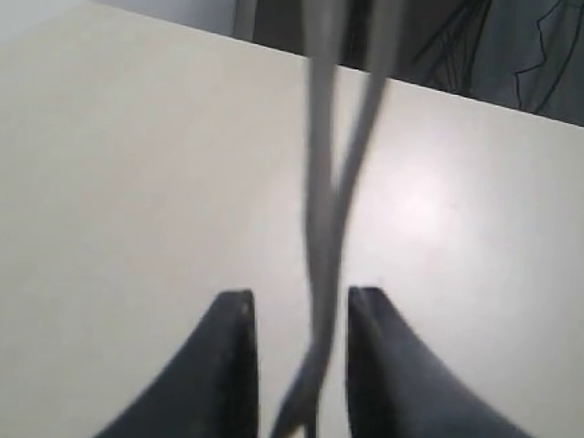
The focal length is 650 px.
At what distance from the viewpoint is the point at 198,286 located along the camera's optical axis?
469 millimetres

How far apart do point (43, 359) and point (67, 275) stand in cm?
7.2

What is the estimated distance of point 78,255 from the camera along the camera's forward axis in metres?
0.476

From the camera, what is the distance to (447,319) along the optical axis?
1.563ft

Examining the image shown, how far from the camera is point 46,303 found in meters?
0.438

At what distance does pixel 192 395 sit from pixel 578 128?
29.89 inches

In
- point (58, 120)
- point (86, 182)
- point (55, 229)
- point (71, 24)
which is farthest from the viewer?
point (71, 24)

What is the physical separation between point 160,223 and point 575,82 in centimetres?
156.7

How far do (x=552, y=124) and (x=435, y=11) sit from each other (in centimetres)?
258.3

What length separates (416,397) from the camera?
88mm

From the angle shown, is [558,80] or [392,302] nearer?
[392,302]

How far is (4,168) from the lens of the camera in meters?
0.548

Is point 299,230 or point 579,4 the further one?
point 579,4

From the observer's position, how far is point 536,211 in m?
0.602

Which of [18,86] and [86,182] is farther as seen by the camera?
[18,86]

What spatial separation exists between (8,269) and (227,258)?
0.494ft

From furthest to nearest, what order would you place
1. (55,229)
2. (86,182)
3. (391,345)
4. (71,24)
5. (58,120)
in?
(71,24) → (58,120) → (86,182) → (55,229) → (391,345)

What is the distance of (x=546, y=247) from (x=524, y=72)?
1.407 m

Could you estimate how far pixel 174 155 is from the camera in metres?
0.596

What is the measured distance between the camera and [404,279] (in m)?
0.504

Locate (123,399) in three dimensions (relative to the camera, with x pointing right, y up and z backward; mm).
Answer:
(-20, -22, -82)

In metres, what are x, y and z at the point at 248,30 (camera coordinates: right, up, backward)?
(-0.099, 0.430, -1.466)

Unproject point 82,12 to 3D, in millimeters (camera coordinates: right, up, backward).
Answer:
(-271, 266, -832)
